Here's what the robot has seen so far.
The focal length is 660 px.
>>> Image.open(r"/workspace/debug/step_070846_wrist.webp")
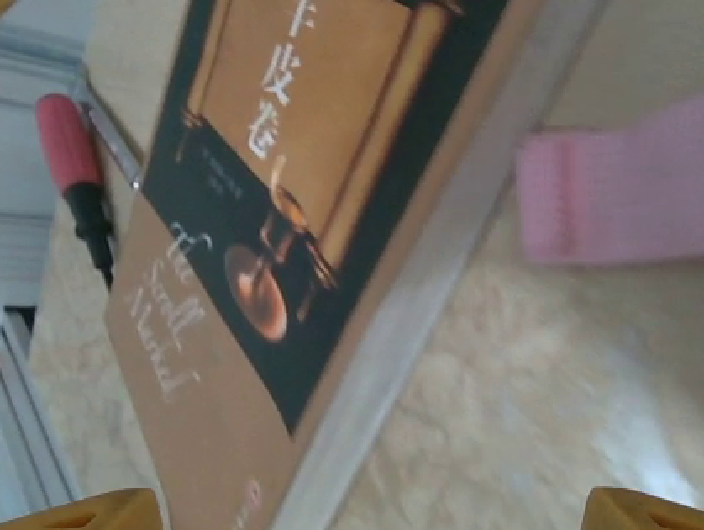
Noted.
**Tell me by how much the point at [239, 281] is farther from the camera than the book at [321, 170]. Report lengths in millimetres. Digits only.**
29

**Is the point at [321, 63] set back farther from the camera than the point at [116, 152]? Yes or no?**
No

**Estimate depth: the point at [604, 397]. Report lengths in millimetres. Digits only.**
127

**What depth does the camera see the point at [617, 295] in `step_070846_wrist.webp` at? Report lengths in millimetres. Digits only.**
125

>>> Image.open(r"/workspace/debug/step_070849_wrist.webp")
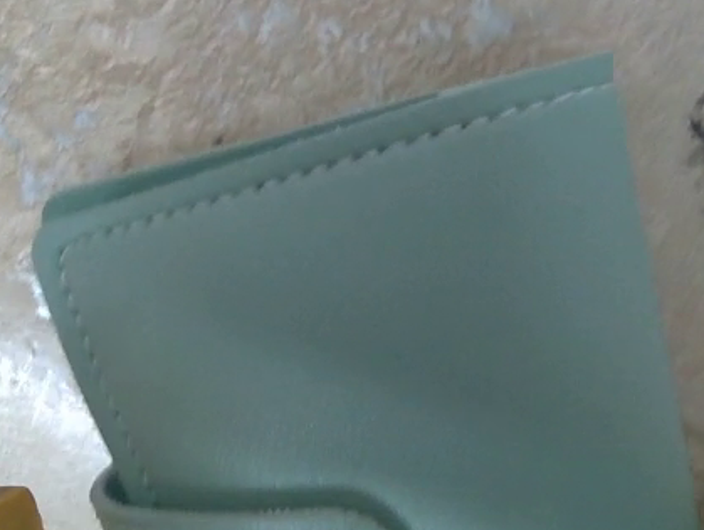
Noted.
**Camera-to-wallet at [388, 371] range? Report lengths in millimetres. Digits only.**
74

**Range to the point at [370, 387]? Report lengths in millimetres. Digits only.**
74

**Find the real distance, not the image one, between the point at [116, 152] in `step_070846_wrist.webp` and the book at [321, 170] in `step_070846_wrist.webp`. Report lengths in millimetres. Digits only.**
170

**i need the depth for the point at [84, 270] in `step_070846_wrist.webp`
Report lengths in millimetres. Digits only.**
343

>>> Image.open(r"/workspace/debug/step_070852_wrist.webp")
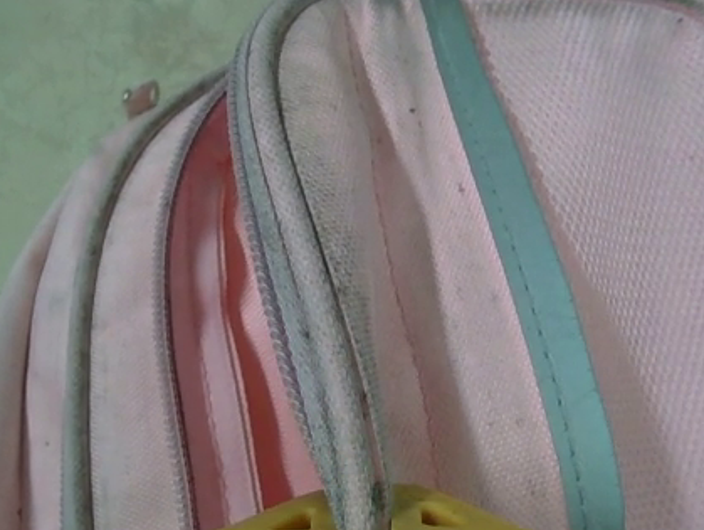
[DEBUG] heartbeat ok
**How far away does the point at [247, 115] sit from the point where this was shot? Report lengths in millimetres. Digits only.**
100

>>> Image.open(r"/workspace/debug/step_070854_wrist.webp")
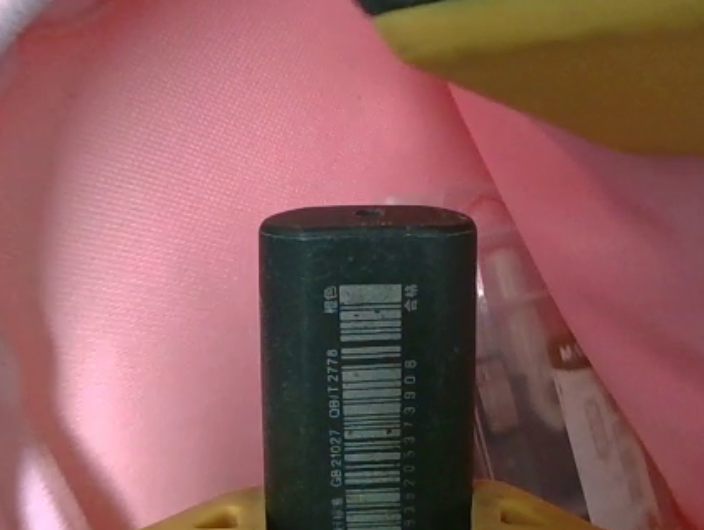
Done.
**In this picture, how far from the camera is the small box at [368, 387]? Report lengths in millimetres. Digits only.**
74

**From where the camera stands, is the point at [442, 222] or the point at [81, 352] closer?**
point at [442, 222]

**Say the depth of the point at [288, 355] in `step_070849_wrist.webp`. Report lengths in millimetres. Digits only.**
74

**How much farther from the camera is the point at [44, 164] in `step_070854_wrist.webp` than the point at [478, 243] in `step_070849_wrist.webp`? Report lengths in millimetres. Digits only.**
33

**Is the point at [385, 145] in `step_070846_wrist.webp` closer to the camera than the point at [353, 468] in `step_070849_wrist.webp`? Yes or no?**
No

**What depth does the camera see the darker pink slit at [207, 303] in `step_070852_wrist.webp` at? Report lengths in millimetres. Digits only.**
140

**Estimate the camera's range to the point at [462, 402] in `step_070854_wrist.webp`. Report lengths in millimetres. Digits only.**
75

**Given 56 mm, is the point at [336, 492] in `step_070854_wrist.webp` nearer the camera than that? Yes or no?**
No

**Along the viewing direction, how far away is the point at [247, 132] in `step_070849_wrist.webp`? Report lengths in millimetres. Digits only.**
93

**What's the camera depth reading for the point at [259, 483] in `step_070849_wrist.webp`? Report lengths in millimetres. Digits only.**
76

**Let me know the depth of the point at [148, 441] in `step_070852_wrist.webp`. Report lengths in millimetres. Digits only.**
128

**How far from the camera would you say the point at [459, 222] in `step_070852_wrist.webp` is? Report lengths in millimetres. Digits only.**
121

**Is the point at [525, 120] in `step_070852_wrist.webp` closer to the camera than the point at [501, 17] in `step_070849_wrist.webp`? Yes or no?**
No

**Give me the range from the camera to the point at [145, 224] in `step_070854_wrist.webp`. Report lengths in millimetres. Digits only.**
105

